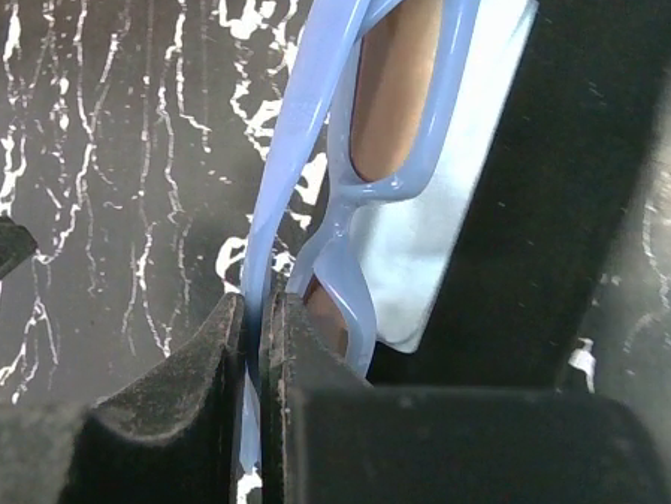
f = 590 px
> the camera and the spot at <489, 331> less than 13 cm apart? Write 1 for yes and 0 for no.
0
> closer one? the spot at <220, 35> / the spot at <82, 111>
the spot at <220, 35>
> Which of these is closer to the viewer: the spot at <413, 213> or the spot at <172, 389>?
the spot at <172, 389>
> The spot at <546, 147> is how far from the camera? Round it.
approx. 20 cm
